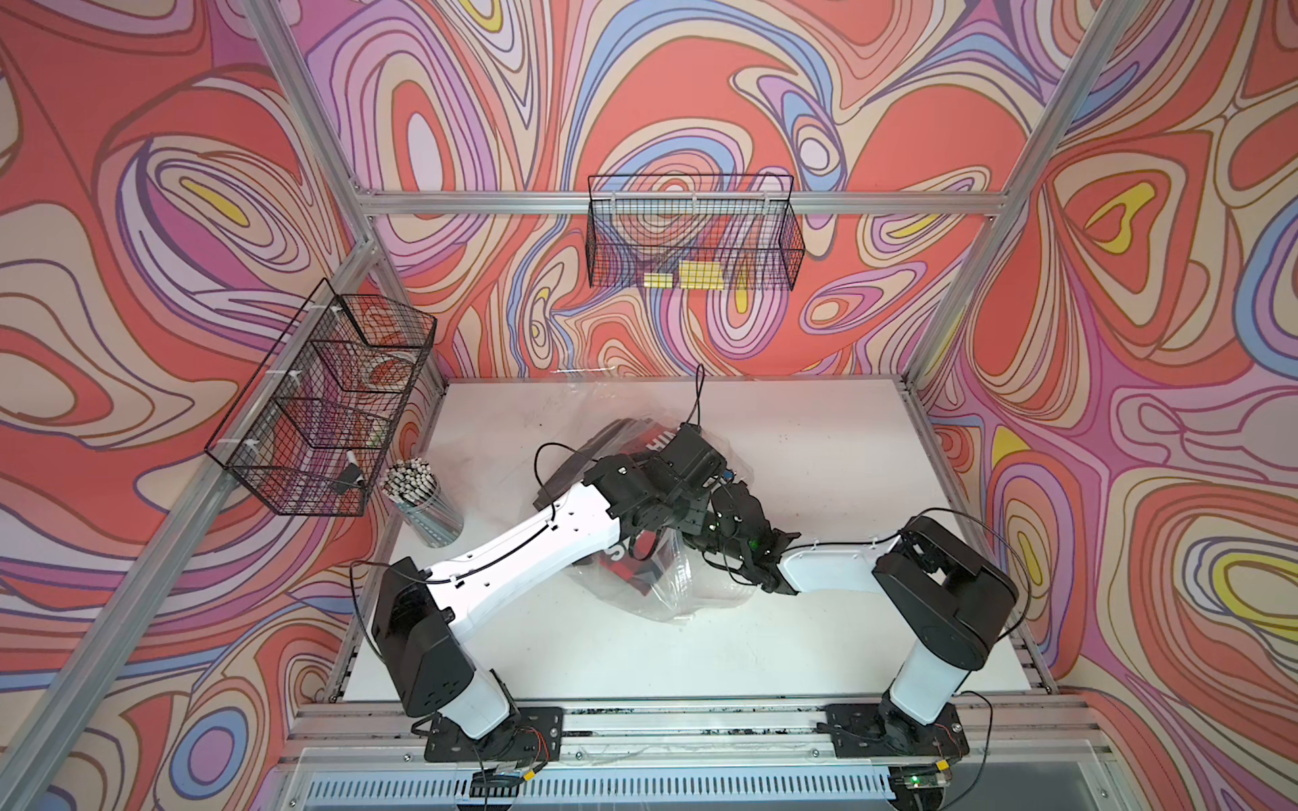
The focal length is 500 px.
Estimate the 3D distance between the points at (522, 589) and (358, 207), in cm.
81.5
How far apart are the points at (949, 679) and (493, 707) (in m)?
0.529
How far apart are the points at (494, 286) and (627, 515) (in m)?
0.767
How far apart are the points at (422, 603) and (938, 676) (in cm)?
55.6
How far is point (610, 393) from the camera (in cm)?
120.5
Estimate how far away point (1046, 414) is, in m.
0.842
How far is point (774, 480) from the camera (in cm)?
107.8
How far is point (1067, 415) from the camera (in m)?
0.801
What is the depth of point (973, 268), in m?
1.012
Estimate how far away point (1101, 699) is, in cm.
74.2
